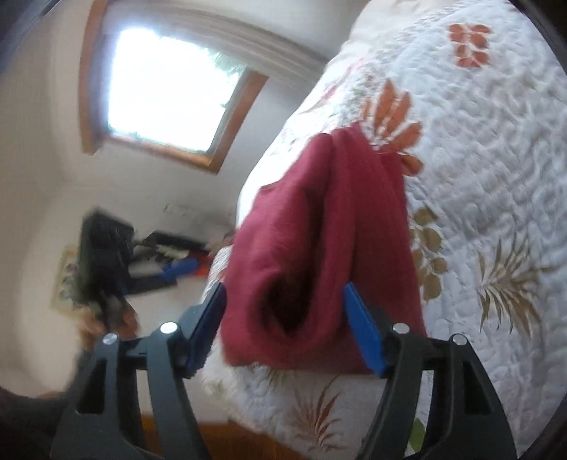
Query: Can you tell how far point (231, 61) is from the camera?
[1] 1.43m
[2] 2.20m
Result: [1] 1.43m
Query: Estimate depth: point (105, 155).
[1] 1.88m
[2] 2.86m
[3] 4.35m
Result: [1] 1.88m
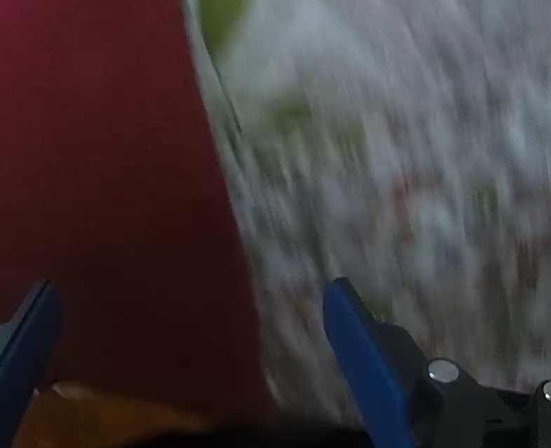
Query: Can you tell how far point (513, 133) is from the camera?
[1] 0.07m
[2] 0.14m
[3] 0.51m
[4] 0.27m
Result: [2] 0.14m
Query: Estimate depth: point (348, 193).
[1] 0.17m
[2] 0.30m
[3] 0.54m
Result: [1] 0.17m
